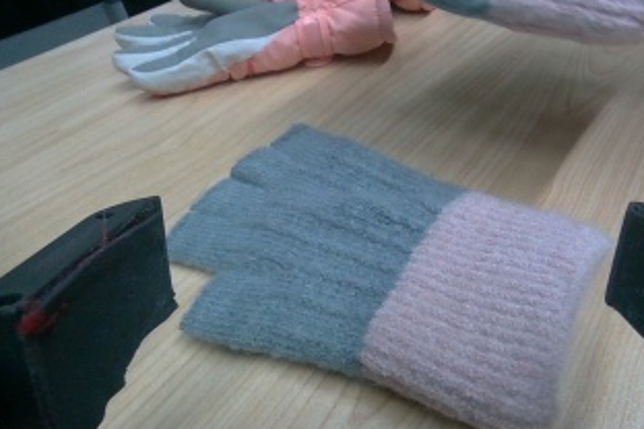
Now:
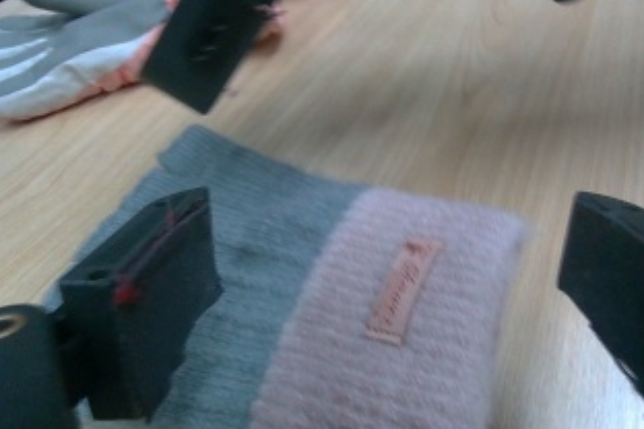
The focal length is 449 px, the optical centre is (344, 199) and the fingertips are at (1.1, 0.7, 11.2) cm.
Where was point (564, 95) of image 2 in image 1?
out of view
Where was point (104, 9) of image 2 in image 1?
[244, 9]
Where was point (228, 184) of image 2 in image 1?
[329, 167]
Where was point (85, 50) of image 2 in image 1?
[224, 41]
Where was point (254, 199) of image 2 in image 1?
[355, 181]
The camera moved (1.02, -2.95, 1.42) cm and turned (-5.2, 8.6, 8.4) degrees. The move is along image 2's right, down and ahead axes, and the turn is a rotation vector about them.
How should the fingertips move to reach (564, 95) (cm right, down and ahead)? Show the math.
In image 1: out of view, so can't triangulate
Estimated depth ≈ 21.1 cm
Right of the camera = (x - centre x) × depth / focal length = (564 - 344) × 21.1 / 449 = 10.3 cm
Down from the camera = (y - centre y) × depth / focal length = (95 - 199) × 21.1 / 449 = -4.9 cm
Offset = (right, down, depth) - fingertips = (10.3, -4.9, 21.1) - (1.1, 0.7, 11.2) = (9.2, -5.6, 9.9) cm
Between the fingers? no
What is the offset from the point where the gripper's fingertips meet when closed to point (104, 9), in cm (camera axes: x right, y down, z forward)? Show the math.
In image 1: (244, 9)
Lens distortion: small
With the camera's turn undone = (244, 9) rotated by (5.2, -8.6, -8.4) degrees = (131, -29)
Parallax in y = -29 - 9 = -38 px
Pixels from centre = -29 - 199 = -228 px
Depth = (focal length × move down - pixels from centre × move ahead) / parallax = (449 × (-2.95) - (-228) × 1.42) / (-38) = (-1324.55 - (-323.76)) / (-38) = -1000.79 / (-38) = 26.3 cm
Right of the camera ≈ -14.3 cm
Down from the camera ≈ -11.2 cm
Offset = (right, down, depth) - fingertips = (-14.3, -11.2, 26.3) - (1.1, 0.7, 11.2) = (-15.4, -11.9, 15.1) cm
Between the fingers? no
